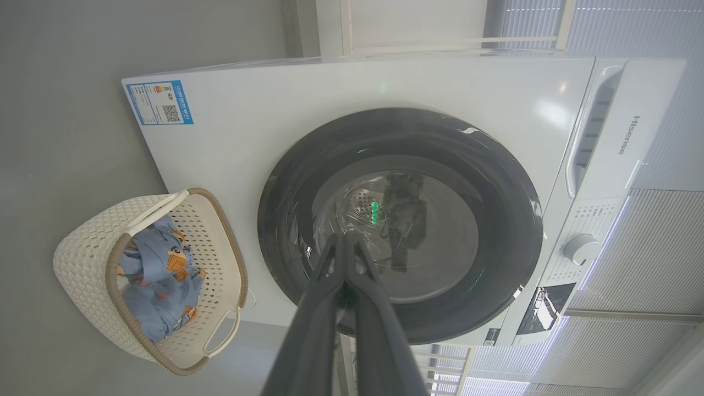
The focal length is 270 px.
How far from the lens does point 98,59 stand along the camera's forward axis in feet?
1.284

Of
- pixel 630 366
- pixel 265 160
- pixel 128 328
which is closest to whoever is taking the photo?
pixel 128 328

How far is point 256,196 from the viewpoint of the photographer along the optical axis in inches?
18.61

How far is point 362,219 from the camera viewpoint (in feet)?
1.667

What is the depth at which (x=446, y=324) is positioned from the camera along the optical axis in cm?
50.6

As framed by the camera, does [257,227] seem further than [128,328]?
Yes

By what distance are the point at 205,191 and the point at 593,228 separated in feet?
2.054

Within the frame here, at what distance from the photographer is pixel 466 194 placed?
1.354ft

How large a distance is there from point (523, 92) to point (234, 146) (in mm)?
410

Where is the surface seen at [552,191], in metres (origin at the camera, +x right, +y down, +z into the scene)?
(0.292, 0.000, 0.385)

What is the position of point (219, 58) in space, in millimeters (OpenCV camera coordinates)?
(-323, -328, 662)

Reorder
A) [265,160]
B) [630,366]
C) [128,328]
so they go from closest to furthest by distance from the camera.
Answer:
[128,328], [265,160], [630,366]

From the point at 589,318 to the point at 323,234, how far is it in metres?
1.879

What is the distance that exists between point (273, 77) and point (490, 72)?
10.84 inches

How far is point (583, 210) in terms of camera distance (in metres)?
0.398

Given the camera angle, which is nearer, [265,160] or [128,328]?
[128,328]

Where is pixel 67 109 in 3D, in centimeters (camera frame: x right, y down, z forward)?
(-38.9, -11.3, 35.4)

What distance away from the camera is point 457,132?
1.102ft

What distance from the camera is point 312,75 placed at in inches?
14.13

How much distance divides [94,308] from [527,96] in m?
0.608

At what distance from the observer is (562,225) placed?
414mm

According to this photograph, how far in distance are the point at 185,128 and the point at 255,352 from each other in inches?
30.03

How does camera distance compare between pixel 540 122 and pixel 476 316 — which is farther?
pixel 476 316
